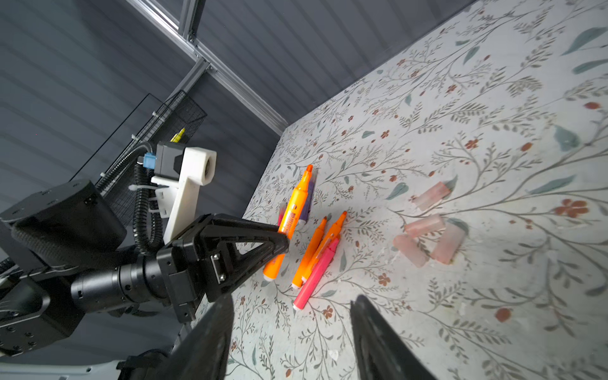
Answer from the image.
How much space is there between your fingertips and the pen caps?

7.7 inches.

